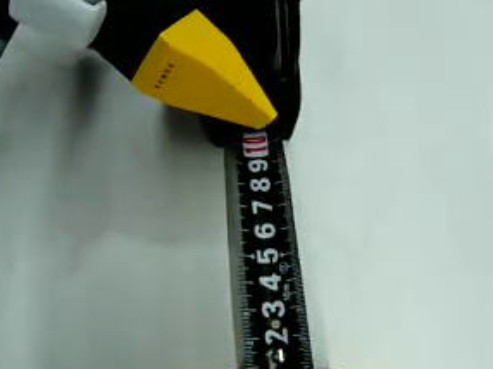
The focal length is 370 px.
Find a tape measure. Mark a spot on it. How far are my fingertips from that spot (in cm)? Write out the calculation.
Where the fingertips would meet: pixel (294, 356), depth ≈ 12.5 cm
Tape measure: pixel (276, 362), depth ≈ 10.7 cm
Forward = object depth - fingertip depth = 10.7 - 12.5 = -1.8 cm
Right of the fingertips ≈ -0.6 cm
Down from the fingertips ≈ -0.7 cm
Straight-line distance = √(forward² + right² + down²) = √((-1.8)² + (-0.6)² + (-0.7)²) = 2.0 cm
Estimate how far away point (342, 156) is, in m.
0.168
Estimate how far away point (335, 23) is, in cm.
20.9
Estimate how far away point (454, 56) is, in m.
0.192
